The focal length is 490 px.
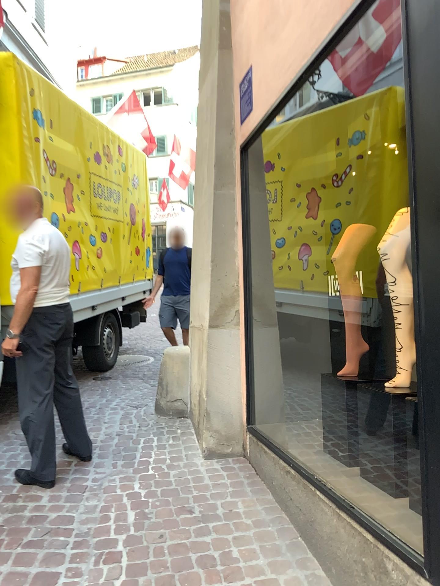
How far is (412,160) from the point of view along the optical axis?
1.32 m

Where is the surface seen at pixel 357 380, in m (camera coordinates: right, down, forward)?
(0.68, 0.44, 2.41)

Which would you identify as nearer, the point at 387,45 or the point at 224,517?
the point at 387,45

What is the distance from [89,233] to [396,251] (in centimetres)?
351

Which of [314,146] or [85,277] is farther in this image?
[85,277]

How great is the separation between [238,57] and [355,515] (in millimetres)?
2678

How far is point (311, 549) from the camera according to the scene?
208 cm

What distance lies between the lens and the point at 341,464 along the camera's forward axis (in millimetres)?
2102

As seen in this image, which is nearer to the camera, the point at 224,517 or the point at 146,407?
the point at 224,517

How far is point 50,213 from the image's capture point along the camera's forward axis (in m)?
4.02

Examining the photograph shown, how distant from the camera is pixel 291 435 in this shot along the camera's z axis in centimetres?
269

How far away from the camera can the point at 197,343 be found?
3.63 meters

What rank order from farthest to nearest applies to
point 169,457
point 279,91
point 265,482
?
point 169,457
point 265,482
point 279,91

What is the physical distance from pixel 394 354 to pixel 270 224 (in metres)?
1.43

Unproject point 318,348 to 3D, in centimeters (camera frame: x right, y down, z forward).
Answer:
(64, 37, 320)

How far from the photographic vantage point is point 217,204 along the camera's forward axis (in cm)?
330

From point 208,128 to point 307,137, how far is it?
2.79ft

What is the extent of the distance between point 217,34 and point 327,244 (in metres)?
1.67

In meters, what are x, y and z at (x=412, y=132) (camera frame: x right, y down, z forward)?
(0.52, -0.43, 1.33)

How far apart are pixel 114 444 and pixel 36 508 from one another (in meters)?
0.83

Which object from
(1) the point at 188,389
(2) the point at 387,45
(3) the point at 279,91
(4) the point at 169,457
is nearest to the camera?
(2) the point at 387,45

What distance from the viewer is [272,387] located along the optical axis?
3076 mm

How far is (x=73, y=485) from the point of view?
272 cm
